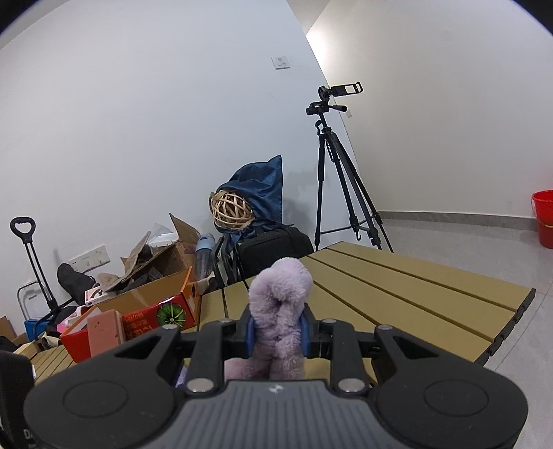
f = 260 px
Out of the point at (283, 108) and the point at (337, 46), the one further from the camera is the point at (337, 46).
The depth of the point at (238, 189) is 106cm.
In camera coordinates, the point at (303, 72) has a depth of 125cm.
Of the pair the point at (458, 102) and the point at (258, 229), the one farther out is the point at (458, 102).
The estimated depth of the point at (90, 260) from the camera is 108cm.
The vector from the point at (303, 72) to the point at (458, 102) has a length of 131cm.
